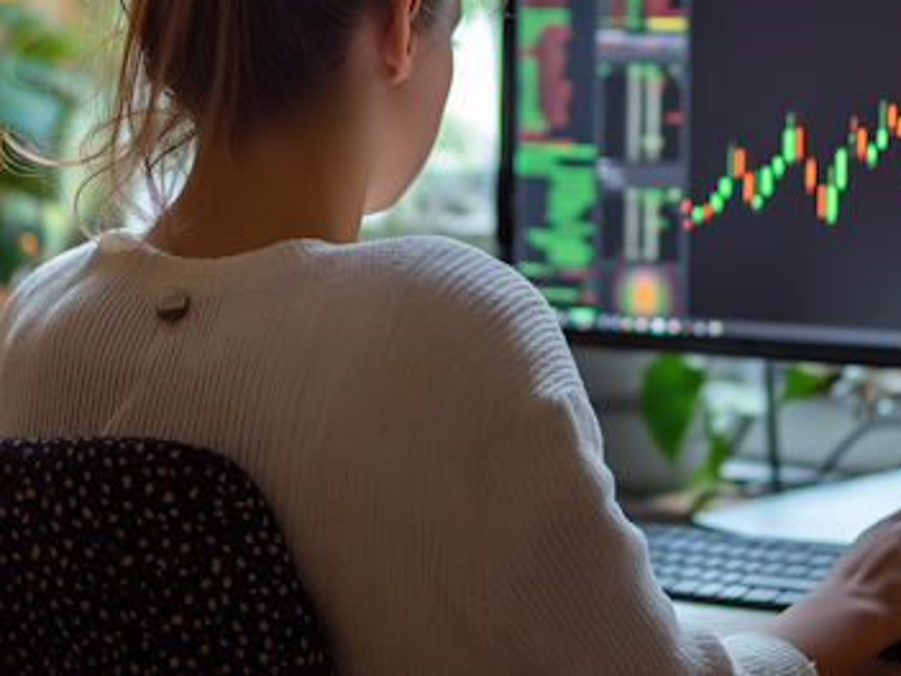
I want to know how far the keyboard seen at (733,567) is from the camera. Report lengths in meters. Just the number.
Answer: 1.75
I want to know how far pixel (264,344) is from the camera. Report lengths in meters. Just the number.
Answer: 1.39
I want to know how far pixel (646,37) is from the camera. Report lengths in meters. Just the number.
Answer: 1.93
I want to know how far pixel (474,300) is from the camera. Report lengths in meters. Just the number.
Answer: 1.39
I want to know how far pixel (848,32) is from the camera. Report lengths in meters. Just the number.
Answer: 1.87
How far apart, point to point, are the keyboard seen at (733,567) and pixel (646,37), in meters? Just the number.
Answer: 0.44
